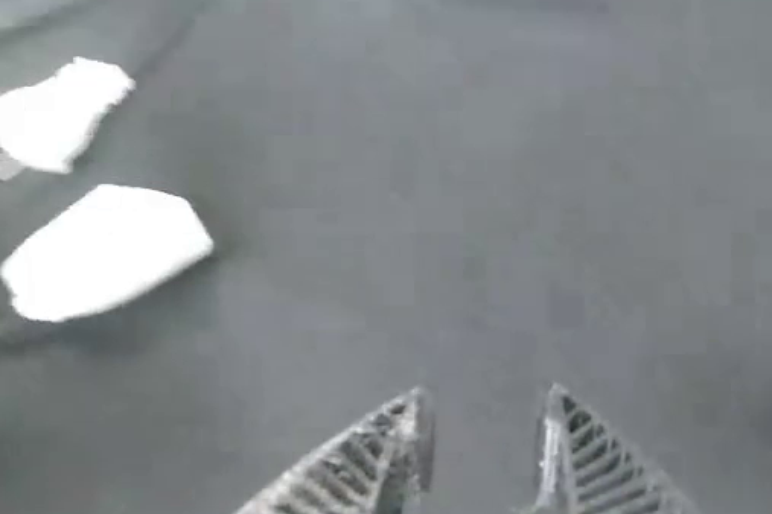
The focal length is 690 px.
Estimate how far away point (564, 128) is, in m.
0.230
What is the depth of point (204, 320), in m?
0.235
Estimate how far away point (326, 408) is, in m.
0.235
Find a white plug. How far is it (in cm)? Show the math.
Pixel: (52, 116)
Opposite edges: (67, 64), (67, 172)
Size in the image = 172 - 64 = 108 px
Physical size ≈ 3.5 cm
Distance = focal length × physical size / size in the image = 690 × 3.5 / 108 = 22.4 cm
